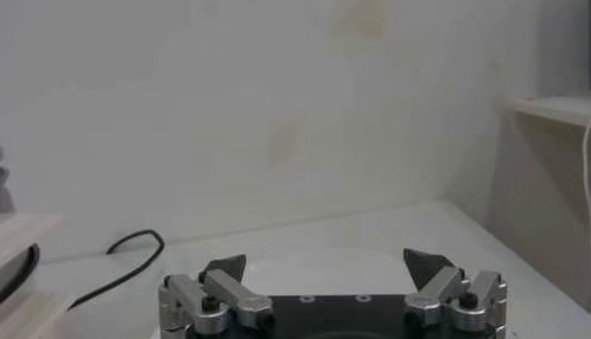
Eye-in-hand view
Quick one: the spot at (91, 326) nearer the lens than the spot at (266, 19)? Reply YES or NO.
YES
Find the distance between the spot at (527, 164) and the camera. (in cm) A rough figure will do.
I'd say 66 centimetres.
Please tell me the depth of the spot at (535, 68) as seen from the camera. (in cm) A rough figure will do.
Looks like 62 centimetres.
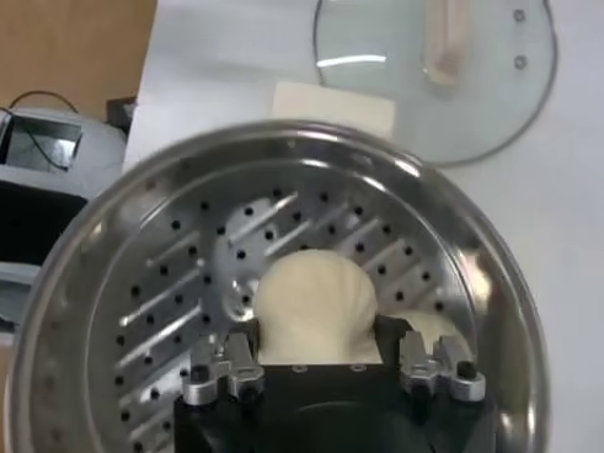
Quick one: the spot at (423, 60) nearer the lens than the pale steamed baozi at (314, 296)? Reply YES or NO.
NO
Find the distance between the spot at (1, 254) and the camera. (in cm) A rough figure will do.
I'd say 81 centimetres.
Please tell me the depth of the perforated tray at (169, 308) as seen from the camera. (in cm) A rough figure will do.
Looks like 29 centimetres.
